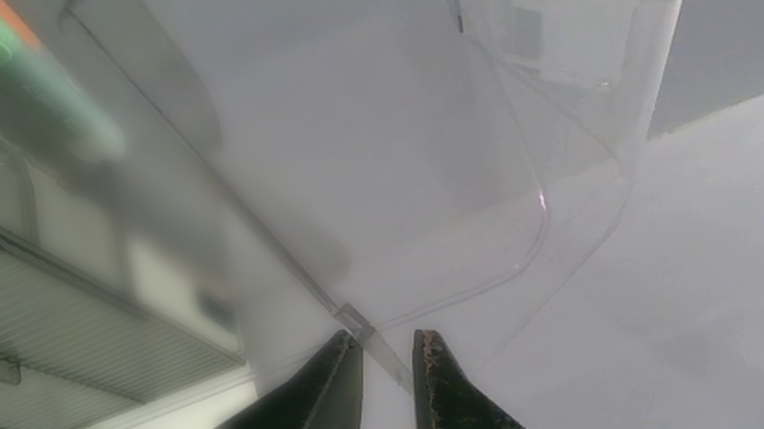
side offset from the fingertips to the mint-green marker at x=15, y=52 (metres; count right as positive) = -0.168
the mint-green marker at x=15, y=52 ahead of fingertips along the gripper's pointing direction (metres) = 0.166
